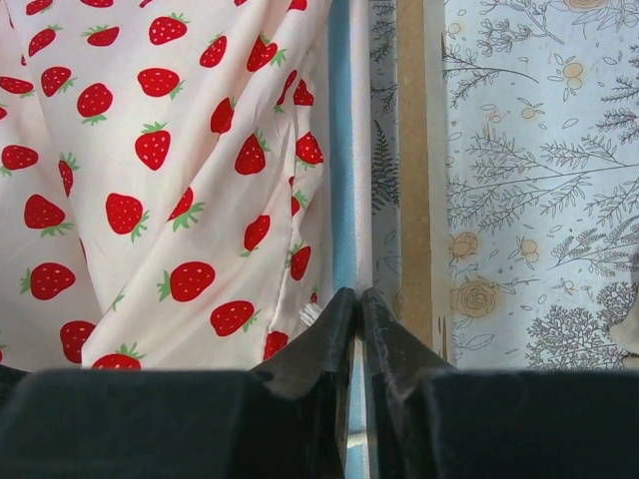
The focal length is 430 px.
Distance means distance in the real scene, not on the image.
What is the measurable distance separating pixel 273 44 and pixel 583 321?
0.26 meters

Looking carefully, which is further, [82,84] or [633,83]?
[633,83]

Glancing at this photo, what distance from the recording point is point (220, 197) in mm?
158

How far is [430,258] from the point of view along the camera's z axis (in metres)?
0.17

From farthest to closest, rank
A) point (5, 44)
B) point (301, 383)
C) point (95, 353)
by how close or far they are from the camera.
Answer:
point (5, 44)
point (95, 353)
point (301, 383)

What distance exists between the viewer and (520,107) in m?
0.30

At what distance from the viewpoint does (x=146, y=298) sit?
0.483 feet

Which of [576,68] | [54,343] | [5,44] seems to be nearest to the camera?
[54,343]

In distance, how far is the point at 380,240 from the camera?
1.087 feet

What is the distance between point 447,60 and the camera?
32.7 cm

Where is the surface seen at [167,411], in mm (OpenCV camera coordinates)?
(-11, 13, 33)

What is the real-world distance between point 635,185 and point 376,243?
0.18m

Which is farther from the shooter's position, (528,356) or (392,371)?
(528,356)

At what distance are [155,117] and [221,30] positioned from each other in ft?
0.16

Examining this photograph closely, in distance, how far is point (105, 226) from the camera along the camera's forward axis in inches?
6.96

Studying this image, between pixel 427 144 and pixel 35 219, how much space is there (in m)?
0.17

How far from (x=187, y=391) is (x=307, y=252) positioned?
0.453 ft

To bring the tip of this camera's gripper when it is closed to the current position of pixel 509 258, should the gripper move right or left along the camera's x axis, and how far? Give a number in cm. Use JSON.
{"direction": "right", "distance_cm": 12.2}

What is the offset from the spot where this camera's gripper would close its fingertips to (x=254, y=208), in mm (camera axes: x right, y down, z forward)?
(-38, -32, 18)

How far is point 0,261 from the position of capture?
18.6 centimetres

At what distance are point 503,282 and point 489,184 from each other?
0.07 metres

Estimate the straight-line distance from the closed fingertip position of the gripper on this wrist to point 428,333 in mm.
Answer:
38

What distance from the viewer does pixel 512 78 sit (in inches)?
12.13

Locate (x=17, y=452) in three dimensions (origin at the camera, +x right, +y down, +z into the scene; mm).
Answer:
(-21, 15, 32)

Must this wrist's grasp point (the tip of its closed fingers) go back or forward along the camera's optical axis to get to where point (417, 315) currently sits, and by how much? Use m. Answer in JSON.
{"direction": "forward", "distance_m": 0.020}

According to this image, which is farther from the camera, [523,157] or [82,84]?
[523,157]

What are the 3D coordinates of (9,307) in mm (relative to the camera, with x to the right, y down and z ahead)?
(-122, 27, 181)
